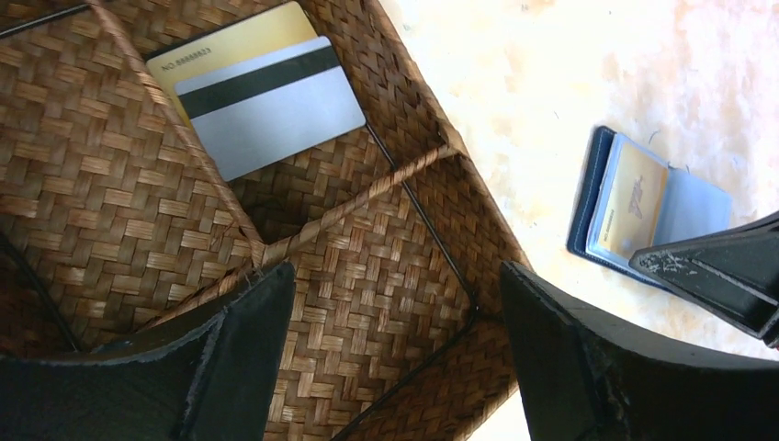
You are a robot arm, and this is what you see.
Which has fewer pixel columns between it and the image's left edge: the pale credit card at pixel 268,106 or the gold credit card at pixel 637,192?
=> the pale credit card
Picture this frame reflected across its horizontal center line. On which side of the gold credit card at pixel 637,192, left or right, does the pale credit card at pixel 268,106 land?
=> left
